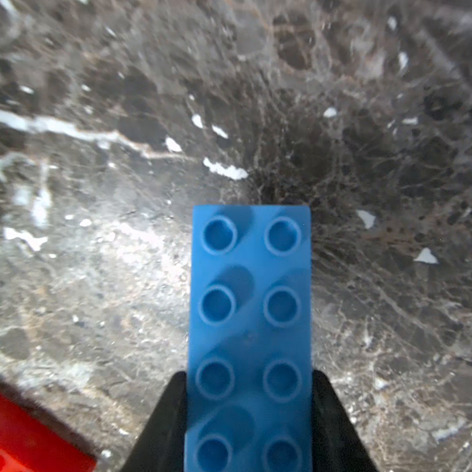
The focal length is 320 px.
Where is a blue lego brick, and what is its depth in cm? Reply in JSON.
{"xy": [249, 345], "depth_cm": 7.9}
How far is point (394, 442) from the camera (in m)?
0.147
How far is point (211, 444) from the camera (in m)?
0.077
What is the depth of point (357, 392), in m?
0.143
